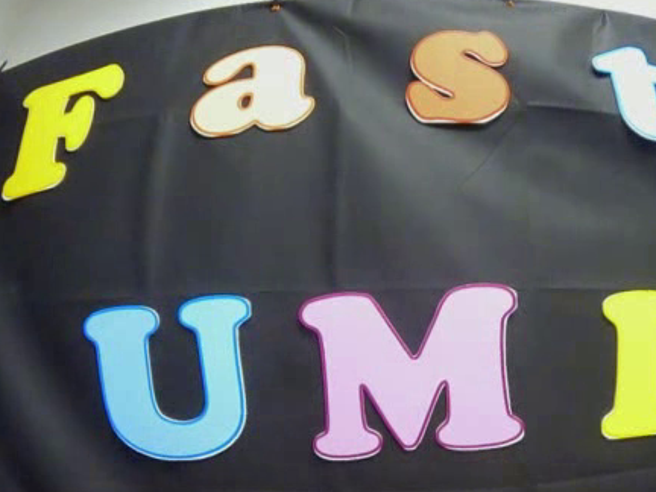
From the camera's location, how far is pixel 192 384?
2.666 feet

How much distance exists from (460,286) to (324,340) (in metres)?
0.246

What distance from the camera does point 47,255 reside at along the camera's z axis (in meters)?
0.904

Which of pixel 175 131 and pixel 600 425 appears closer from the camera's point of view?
pixel 600 425

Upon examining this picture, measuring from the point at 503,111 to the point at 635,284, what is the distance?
436mm

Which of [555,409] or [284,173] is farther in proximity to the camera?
[284,173]

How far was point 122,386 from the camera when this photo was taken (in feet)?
2.718

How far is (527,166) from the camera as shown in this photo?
0.823m

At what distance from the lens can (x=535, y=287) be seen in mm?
774

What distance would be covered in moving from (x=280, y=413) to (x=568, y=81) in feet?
2.888

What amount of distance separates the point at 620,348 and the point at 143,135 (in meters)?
1.008

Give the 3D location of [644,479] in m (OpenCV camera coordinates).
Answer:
(0.559, 0.472, 0.667)

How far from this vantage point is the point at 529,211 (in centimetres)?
80.3

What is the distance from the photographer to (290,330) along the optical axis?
81.2cm

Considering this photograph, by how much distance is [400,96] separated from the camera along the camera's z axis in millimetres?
878

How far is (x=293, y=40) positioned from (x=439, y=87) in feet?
1.067

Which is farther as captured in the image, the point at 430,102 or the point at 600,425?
the point at 430,102

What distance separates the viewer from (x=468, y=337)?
0.772m

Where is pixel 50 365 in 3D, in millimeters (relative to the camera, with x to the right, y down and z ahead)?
(-565, 219, 852)

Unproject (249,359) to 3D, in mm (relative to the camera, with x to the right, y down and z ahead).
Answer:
(-136, 208, 809)

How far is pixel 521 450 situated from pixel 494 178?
1.776ft
